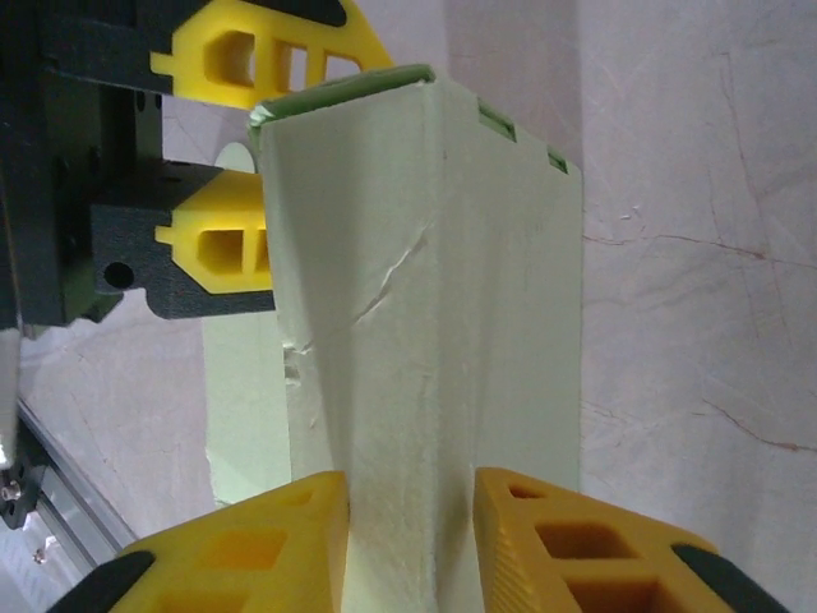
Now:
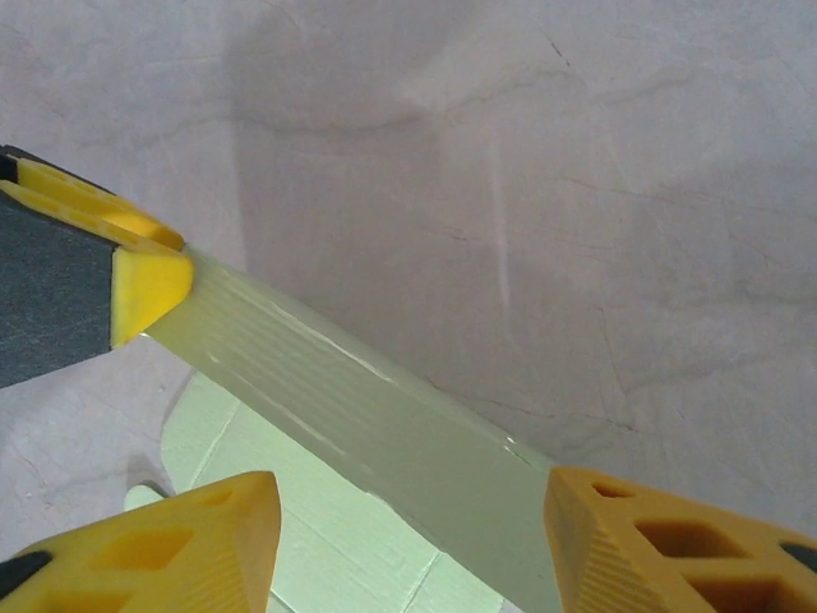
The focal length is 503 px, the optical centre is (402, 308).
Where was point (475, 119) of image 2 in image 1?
out of view
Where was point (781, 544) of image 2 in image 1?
on the gripper
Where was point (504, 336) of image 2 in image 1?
[557, 124]
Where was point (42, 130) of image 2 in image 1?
out of view
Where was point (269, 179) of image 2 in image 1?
out of view
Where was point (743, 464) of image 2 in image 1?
out of view
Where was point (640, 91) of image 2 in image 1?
out of view
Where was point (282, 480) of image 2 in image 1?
[279, 335]
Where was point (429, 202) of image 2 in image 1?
out of view
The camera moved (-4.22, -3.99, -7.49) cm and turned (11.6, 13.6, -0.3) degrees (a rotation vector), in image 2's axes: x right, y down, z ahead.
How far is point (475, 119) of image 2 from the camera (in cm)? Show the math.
In image 1: out of view, so can't triangulate
Depth by eye ≈ 27.8 cm
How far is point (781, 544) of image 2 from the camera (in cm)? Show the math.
In image 1: it moves with the camera, so can't triangulate
Depth by eye ≈ 6.2 cm
